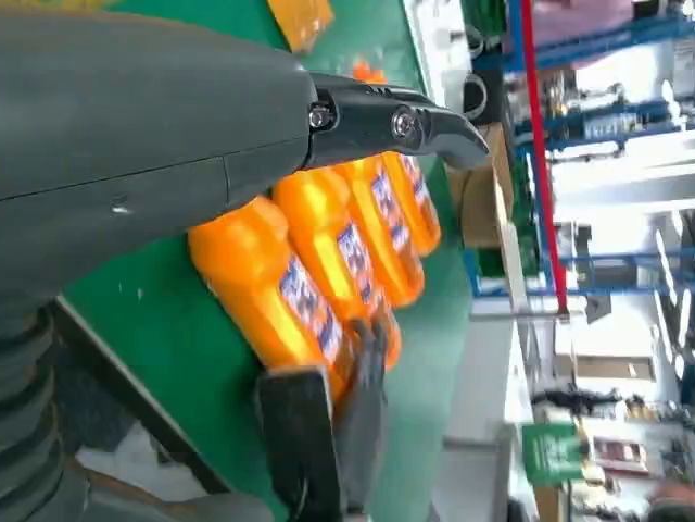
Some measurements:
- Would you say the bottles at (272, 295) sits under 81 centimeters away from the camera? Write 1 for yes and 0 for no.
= 1
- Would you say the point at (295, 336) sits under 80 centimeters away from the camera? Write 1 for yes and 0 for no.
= 1
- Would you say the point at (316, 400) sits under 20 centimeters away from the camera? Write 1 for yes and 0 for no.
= 0
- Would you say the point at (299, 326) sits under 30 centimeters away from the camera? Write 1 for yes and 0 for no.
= 0
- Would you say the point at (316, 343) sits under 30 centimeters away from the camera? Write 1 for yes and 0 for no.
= 0
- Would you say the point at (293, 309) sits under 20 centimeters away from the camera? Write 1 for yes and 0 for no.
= 0
